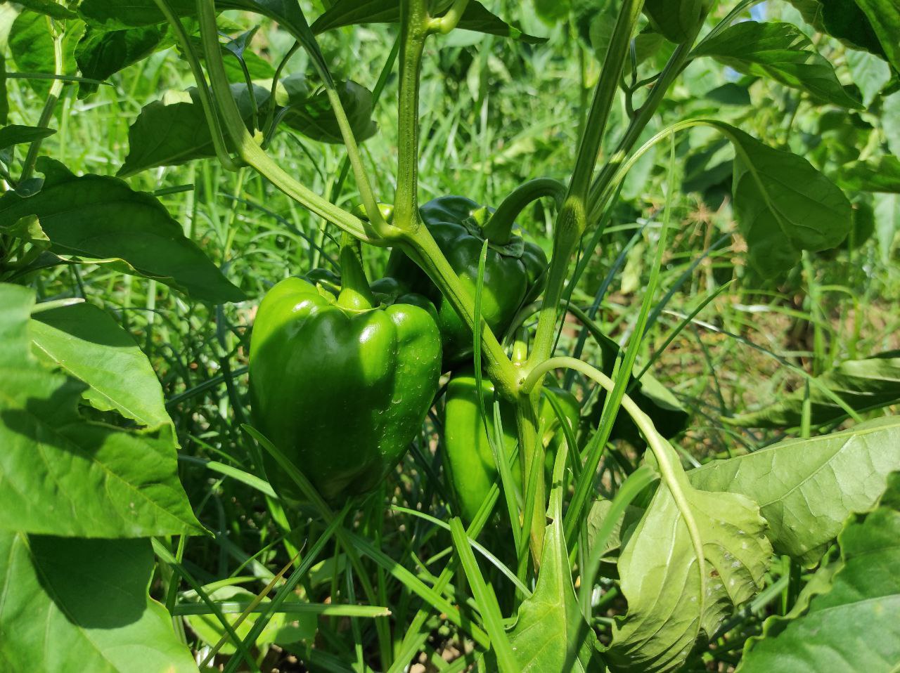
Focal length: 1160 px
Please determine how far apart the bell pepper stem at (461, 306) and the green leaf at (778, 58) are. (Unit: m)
0.176 m
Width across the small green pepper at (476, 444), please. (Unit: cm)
5.9 cm
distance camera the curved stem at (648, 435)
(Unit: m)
0.448 m
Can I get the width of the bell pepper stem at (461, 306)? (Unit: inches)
0.3 in
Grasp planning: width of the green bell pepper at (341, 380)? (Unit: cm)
8.2 cm
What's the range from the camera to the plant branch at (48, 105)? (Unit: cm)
51.3 cm
